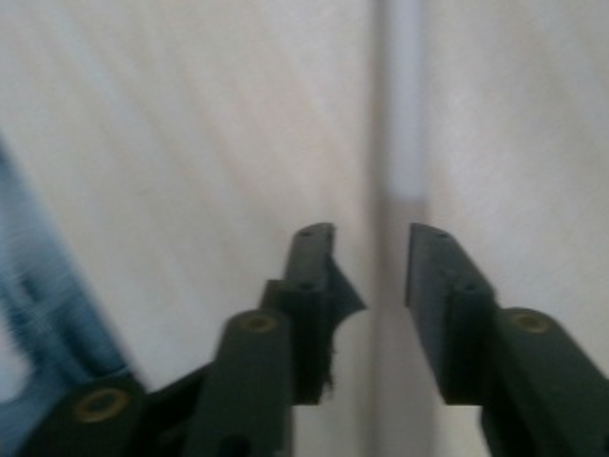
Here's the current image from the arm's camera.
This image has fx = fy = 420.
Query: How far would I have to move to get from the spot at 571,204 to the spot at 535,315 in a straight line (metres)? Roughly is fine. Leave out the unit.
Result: 0.10
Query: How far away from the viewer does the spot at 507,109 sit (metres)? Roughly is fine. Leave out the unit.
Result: 0.15
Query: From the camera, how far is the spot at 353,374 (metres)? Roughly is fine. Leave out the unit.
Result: 0.16
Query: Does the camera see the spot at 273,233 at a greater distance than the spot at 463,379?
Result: yep
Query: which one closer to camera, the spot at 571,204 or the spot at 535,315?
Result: spot at 535,315
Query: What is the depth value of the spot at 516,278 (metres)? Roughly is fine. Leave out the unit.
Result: 0.15
